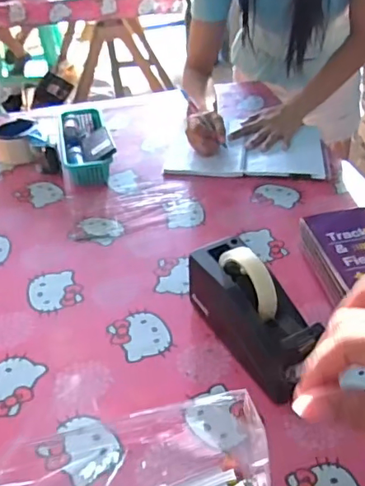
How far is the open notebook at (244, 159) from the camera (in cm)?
104.1
